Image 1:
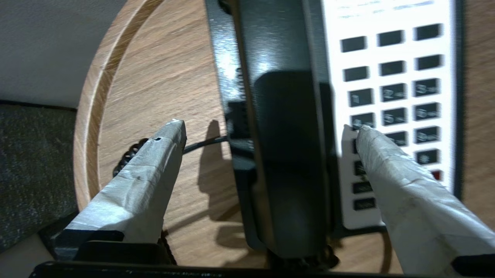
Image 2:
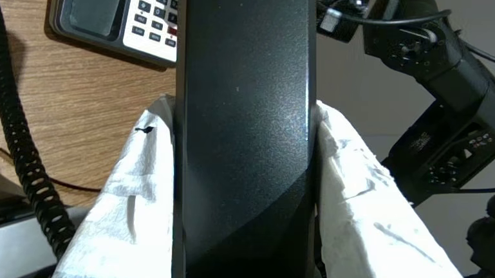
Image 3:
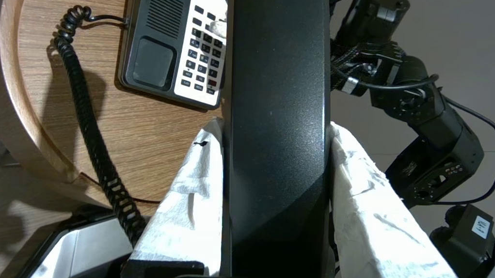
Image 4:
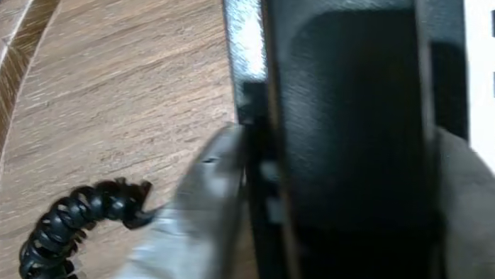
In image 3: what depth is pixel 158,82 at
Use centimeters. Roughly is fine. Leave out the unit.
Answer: 41
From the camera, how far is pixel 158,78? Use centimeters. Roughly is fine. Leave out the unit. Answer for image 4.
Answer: 20
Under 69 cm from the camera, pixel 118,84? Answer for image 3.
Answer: Yes.
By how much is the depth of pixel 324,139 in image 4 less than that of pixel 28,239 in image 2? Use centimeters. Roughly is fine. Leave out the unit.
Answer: 59
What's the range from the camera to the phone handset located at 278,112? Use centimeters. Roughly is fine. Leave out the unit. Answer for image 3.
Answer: 10
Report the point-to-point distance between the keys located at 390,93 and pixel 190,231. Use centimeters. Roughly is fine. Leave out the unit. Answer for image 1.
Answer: 19
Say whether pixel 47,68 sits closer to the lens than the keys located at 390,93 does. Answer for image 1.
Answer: No.
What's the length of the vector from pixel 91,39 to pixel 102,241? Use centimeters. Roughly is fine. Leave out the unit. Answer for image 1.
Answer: 45
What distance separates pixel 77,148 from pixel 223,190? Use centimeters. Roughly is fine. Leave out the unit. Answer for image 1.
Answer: 13
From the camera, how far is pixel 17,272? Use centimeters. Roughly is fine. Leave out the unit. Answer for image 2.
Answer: 67
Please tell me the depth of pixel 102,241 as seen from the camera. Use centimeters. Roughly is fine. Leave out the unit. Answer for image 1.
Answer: 7
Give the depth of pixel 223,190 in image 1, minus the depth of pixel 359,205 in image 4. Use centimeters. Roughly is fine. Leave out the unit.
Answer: 12
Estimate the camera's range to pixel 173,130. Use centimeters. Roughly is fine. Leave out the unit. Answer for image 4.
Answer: 20
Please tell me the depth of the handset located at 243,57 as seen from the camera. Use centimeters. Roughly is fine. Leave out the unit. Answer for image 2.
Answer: 10
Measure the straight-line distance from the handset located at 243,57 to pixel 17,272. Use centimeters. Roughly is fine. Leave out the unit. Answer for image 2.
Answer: 73
